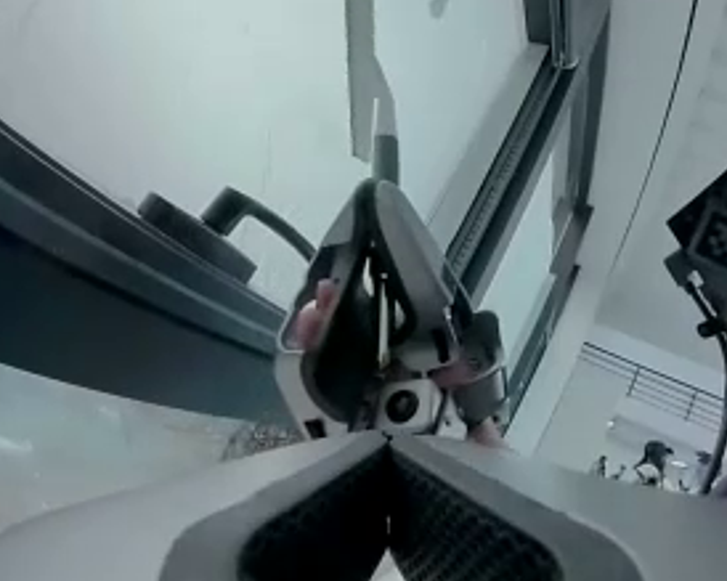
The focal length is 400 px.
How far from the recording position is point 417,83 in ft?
1.60

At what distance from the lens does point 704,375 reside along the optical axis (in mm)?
3782

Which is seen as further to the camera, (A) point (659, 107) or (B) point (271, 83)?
(A) point (659, 107)

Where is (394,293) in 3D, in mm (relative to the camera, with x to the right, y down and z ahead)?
(16, 2, 215)

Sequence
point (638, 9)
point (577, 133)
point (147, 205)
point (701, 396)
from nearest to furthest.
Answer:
point (147, 205) < point (638, 9) < point (577, 133) < point (701, 396)

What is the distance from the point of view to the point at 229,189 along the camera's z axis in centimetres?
29.8

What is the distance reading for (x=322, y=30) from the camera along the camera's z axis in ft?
1.07

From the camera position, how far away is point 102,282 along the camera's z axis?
0.678 feet

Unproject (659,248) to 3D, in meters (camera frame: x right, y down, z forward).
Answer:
(2.062, -0.251, 2.388)

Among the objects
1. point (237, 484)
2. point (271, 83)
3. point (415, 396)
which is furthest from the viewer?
point (271, 83)

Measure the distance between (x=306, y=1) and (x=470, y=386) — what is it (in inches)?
13.27

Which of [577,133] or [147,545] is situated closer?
[147,545]

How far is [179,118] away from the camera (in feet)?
0.85

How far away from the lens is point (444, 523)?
0.282 feet

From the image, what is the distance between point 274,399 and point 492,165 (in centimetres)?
53.1

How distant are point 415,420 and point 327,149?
0.31 m

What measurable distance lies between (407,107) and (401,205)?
0.35m

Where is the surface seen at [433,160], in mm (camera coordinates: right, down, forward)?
(112, -207, 607)

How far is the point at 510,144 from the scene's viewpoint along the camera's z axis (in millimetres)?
668

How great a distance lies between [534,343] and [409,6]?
203.6cm

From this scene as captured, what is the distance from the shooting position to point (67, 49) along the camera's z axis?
0.593 feet

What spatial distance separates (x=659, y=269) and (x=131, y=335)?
3373mm
